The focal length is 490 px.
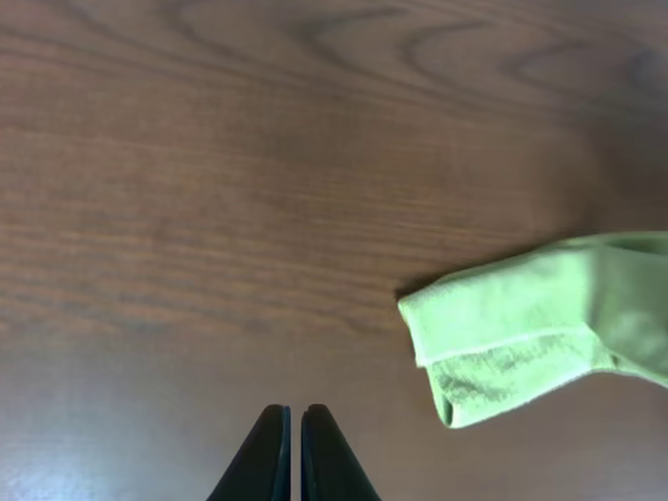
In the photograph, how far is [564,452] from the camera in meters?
0.429

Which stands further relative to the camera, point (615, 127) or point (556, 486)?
point (615, 127)

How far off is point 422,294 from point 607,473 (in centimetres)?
23.5

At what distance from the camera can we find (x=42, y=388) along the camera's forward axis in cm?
31.2

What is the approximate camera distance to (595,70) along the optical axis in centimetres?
49.9

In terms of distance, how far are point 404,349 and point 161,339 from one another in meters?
0.190

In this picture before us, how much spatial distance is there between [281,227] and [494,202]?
0.195m

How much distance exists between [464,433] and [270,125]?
0.969ft

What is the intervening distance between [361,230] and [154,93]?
0.639ft

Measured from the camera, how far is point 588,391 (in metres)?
0.444

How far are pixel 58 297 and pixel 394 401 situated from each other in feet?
0.865

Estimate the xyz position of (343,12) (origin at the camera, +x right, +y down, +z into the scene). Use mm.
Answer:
(7, -206, 423)

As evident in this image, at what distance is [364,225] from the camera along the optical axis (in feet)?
1.315

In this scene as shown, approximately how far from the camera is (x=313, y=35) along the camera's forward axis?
41.1cm

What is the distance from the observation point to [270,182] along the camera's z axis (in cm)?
38.2

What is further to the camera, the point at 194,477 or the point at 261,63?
the point at 261,63

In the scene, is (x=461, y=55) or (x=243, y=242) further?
(x=461, y=55)

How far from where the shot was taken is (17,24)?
0.339 m

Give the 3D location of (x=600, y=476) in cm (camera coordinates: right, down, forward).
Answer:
(23.1, 19.7, 43.7)

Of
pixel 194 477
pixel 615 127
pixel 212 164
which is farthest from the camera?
pixel 615 127

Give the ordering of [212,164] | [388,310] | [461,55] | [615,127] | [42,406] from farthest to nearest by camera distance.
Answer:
1. [615,127]
2. [461,55]
3. [388,310]
4. [212,164]
5. [42,406]

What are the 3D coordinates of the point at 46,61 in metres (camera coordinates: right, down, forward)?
(-0.213, -0.140, 0.342)

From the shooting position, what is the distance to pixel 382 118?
420 mm
